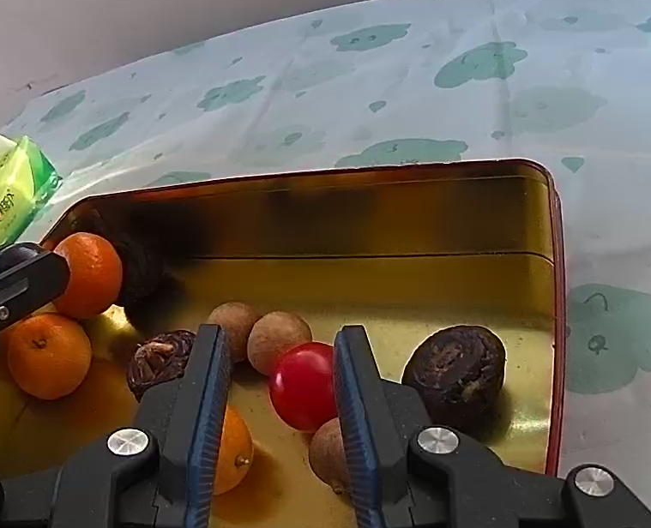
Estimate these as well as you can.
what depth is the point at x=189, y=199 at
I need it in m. 0.236
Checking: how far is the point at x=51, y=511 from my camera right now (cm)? 6.3
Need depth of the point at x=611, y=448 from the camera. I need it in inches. 5.5
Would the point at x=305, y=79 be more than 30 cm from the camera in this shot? yes
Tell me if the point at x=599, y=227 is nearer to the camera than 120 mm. no
